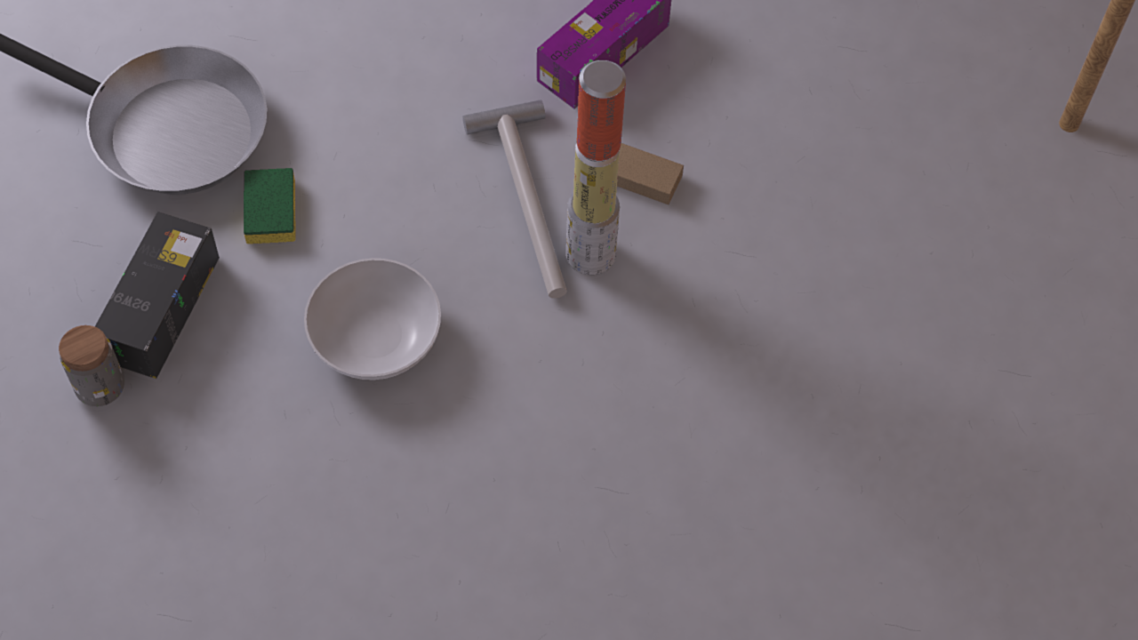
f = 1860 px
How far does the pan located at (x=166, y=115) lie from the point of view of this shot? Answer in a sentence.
That's 2.54 m.
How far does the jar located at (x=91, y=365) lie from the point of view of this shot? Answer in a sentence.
That's 2.23 m.
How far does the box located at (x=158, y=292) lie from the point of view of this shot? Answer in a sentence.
That's 2.32 m.
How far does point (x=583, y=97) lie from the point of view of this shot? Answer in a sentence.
That's 2.11 m.
